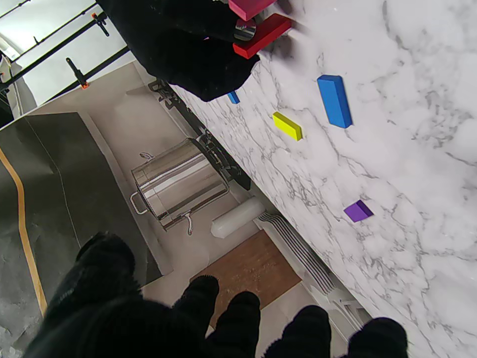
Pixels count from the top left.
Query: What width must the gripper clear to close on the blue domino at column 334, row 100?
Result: That'd be about 1.9 centimeters.
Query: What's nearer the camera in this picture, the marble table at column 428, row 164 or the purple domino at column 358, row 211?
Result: the marble table
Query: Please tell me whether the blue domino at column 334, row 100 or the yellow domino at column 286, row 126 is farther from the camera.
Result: The more distant is the yellow domino.
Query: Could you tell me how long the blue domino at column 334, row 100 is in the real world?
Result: That's around 4.5 centimeters.
